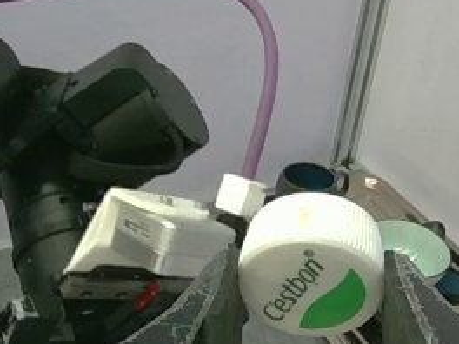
How wide should I open the fingers to get around the white bottle cap at (313, 256)? Reply in plain English.
Answer:
It measures about 2.8 centimeters.
